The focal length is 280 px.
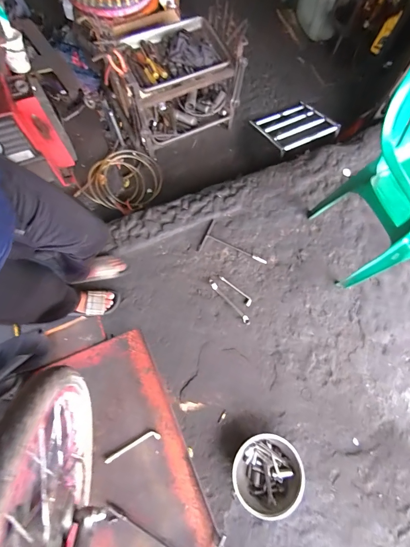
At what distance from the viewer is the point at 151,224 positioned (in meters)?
1.371

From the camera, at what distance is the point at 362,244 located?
55.17 inches

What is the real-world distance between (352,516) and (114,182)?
1.876 m

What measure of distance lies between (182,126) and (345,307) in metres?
1.301

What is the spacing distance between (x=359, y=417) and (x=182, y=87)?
1.752 meters

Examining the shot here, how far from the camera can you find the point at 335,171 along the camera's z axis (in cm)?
151.5

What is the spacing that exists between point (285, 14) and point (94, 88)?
1493mm

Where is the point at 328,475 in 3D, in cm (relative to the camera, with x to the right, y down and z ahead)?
(49.5, 81.3, 112.6)

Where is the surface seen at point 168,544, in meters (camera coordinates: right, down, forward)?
(-0.091, 0.685, 0.708)

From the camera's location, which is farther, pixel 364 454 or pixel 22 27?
pixel 22 27

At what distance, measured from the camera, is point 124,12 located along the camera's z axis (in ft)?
4.660

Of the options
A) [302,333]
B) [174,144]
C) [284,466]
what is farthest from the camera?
[174,144]

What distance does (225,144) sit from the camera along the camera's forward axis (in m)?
1.689

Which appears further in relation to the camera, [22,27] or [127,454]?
[22,27]

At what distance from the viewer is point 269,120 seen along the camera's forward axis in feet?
5.833

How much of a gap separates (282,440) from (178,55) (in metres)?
1.765

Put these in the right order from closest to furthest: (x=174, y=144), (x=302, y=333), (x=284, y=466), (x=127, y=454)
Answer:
1. (x=127, y=454)
2. (x=284, y=466)
3. (x=302, y=333)
4. (x=174, y=144)

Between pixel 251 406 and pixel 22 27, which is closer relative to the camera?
pixel 251 406

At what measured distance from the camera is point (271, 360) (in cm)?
125.2

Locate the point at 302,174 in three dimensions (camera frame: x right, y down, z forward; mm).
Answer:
(517, -528, 1488)

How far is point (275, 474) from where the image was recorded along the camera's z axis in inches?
42.69

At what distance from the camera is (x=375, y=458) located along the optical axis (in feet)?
3.769

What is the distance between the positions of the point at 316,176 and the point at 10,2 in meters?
2.085
